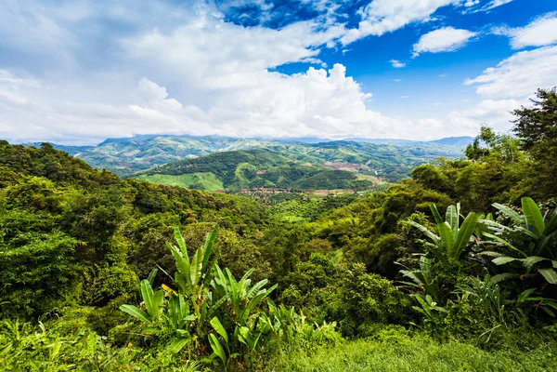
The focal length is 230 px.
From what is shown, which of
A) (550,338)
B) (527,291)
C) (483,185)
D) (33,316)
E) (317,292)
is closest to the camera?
(550,338)

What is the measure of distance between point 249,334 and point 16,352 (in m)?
3.03

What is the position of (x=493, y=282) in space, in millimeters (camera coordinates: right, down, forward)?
(4306, 1925, 4574)

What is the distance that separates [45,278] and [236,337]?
790cm

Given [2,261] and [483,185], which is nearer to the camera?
[2,261]

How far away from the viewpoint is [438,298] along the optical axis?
5.57 m

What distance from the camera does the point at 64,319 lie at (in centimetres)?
659

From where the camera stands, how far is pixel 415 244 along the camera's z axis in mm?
8844

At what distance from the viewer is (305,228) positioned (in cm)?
4222

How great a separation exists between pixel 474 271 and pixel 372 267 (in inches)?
337

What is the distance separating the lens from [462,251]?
6.04 meters

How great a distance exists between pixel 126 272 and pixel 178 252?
8.52 metres

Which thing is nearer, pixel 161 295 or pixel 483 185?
pixel 161 295

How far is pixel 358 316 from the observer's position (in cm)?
588

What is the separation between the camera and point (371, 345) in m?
4.43

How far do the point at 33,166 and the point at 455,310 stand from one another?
40.7m

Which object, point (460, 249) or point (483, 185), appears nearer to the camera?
point (460, 249)

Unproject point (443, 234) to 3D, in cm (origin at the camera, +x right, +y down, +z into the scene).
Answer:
(398, 118, 551)

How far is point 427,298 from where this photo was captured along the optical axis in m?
5.28

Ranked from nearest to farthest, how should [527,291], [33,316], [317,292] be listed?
[527,291] < [33,316] < [317,292]

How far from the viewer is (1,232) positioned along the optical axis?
282 inches

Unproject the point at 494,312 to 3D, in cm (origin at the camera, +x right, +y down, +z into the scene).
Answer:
(396, 232, 419)

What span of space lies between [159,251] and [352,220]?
2737 cm
